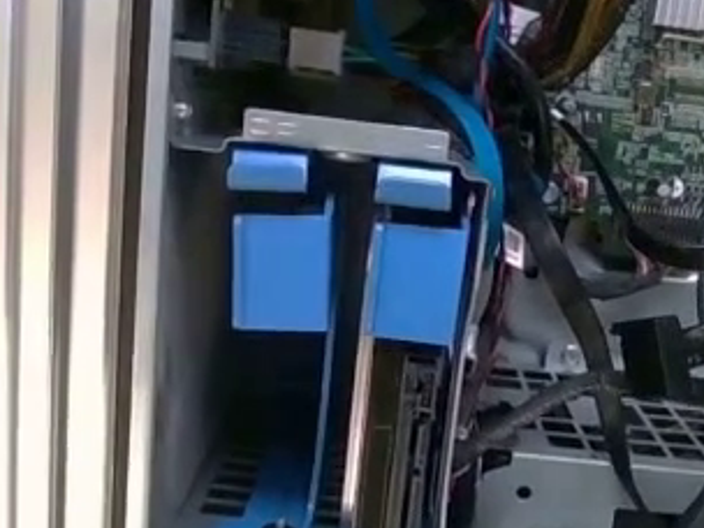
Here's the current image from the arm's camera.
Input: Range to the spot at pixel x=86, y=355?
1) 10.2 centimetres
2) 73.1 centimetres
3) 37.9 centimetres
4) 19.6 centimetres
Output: 3
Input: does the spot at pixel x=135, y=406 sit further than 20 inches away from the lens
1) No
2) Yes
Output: 1
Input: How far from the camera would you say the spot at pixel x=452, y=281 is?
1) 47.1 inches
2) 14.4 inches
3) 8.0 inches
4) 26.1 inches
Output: 3
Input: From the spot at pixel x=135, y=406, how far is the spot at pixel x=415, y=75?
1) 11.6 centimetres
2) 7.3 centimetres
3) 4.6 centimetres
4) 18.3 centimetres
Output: 1
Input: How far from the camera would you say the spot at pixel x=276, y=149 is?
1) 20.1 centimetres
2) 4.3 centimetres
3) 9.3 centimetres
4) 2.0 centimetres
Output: 1
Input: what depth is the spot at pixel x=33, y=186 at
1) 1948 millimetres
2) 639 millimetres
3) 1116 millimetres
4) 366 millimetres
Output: 4
